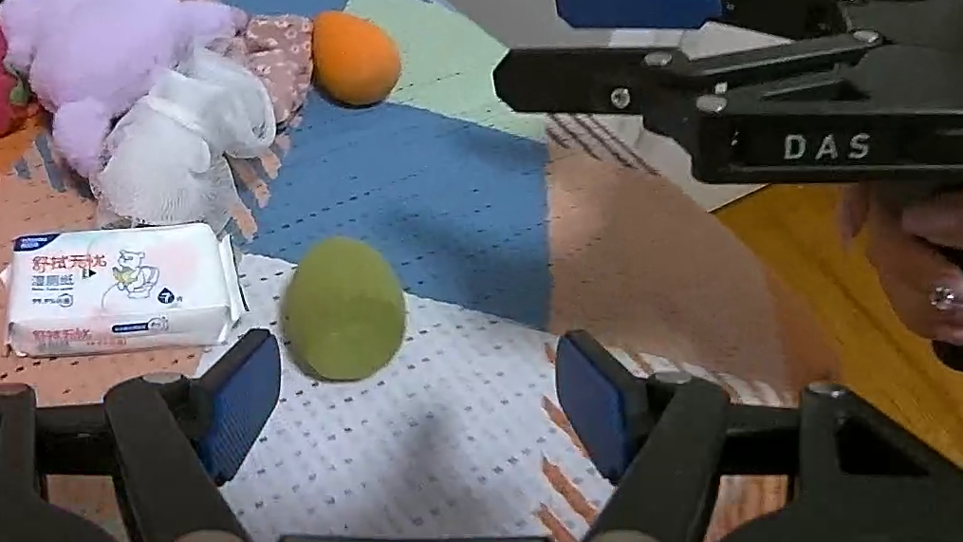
[request] If this photo were printed on clear film and viewed from the front, would the orange egg-shaped sponge @ (357,59) be on the right or left of the lilac plush toy?
[reply] right
[request] Drawing a vertical divider line midway between the green egg-shaped sponge @ (344,308) and the lilac plush toy, which side of it is the green egg-shaped sponge @ (344,308) on, left or right?
[reply] right
[request] If the arm drove the camera straight at either of the green egg-shaped sponge @ (344,308) or the orange egg-shaped sponge @ (357,59) at the same speed, which would leave more time to stop before impact?
[reply] the orange egg-shaped sponge
[request] With view-space z negative in front of the camera, would the green egg-shaped sponge @ (344,308) or the orange egg-shaped sponge @ (357,59) have a z of smaller magnitude? Answer the green egg-shaped sponge @ (344,308) or the orange egg-shaped sponge @ (357,59).
[reply] the green egg-shaped sponge
[request] If the items were listed from top to bottom as they appear in the image, would the lilac plush toy come before the green egg-shaped sponge @ (344,308)?
[reply] yes
